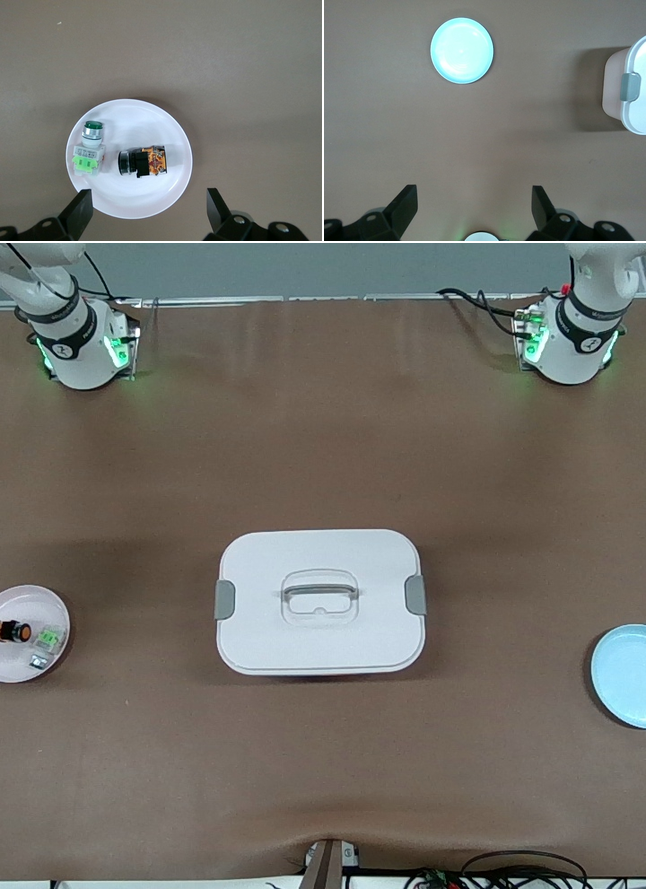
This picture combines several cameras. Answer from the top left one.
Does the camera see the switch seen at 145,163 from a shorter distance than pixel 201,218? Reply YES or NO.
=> YES
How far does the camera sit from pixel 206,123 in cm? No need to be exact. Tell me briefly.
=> About 29 cm from the camera.
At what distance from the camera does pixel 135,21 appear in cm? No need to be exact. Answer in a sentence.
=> The camera is 27 cm from pixel 135,21.
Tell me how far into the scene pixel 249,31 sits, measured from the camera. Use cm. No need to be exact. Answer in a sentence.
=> It's roughly 27 cm from the lens.
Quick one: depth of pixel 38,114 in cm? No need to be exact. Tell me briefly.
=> 29 cm, roughly.
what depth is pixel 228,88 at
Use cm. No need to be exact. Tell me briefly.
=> Somewhere near 28 cm.
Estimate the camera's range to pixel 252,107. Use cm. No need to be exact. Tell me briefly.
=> 29 cm, roughly.
